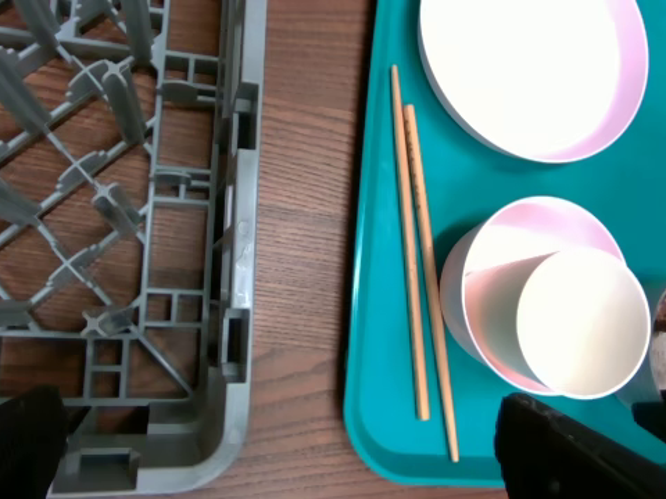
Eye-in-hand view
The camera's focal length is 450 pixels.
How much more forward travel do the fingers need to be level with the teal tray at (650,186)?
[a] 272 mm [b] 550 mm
[a] 272 mm
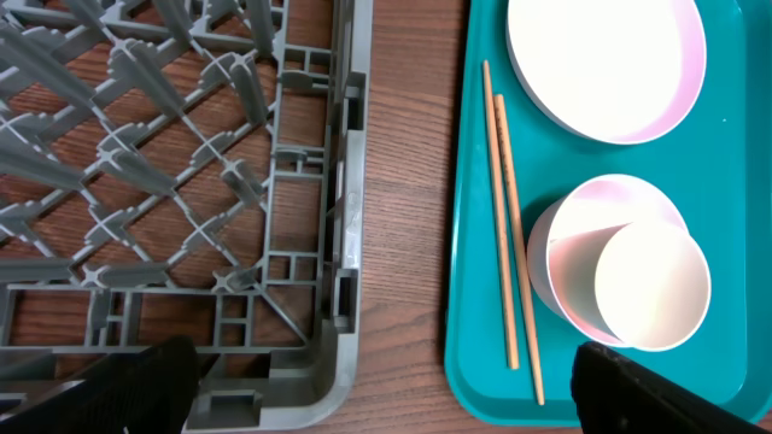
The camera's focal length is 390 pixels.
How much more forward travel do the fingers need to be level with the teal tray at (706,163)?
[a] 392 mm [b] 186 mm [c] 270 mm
[c] 270 mm
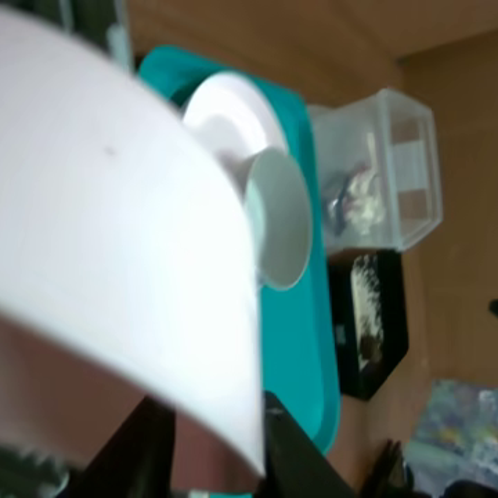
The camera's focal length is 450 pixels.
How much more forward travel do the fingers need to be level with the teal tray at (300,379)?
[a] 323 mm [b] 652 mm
[a] 323 mm
